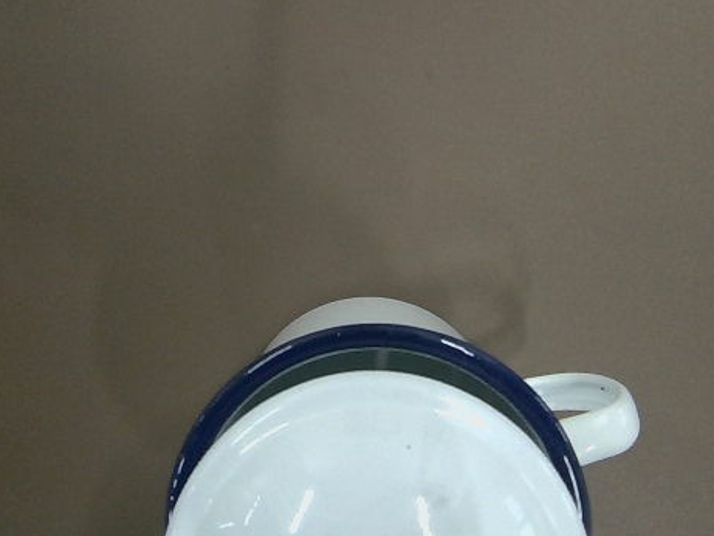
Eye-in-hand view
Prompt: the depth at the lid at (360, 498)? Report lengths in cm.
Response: 15.8 cm

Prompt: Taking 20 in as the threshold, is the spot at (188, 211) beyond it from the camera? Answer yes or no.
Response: no

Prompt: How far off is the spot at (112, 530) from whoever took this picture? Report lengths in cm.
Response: 29.3 cm

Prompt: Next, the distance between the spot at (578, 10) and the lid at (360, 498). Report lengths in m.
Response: 0.212 m

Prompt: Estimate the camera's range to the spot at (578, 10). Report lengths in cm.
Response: 28.1 cm

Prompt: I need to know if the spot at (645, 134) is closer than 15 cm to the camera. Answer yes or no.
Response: no

